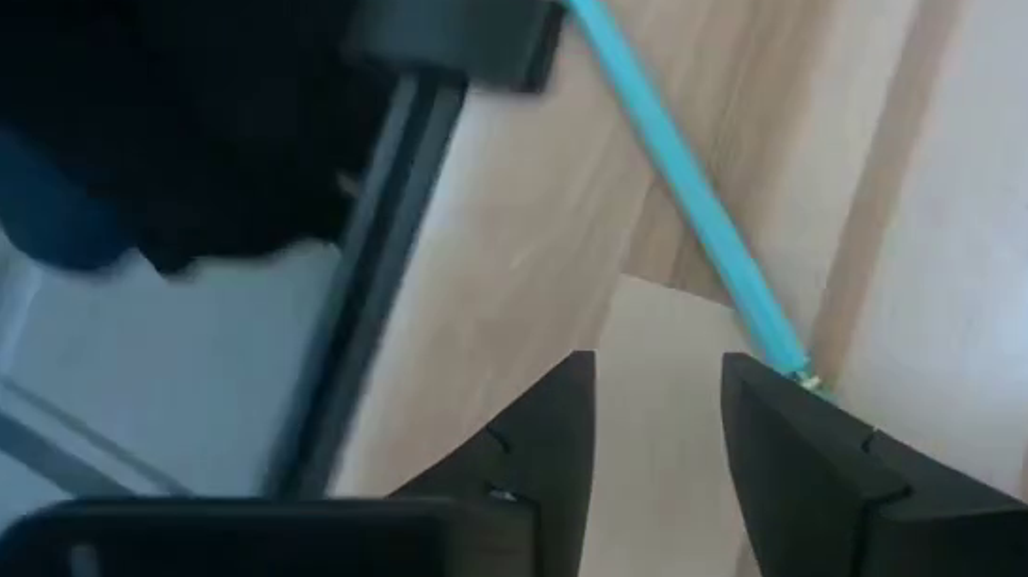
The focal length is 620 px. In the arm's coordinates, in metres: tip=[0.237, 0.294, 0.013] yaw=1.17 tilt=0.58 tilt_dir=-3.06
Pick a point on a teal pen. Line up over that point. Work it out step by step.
Teal pen: pixel (764, 319)
Where the gripper would land: (685, 370)
Offset right in the image ≈ 0.017 m
Offset up in the image ≈ 0.011 m
Image right, in the arm's axes = (cos(yaw), sin(yaw)) = (cos(1.17), sin(1.17)) = (0.390, 0.921)
Image up, in the arm's axes = (-sin(yaw), cos(yaw)) = (-0.921, 0.390)
Move = offset right × image right + offset up × image up = 0.017 × (0.390, 0.921) + 0.011 × (-0.921, 0.390) = (-0.004, 0.020) m
Target = tip + move = (0.237, 0.294) + (-0.004, 0.020) = (0.233, 0.314) m
Length of the move = √((-0.004)² + 0.020²) = 0.02040 m
Already lined up (within 0.02 m)? 0.02040 ≥ 0.02, so no
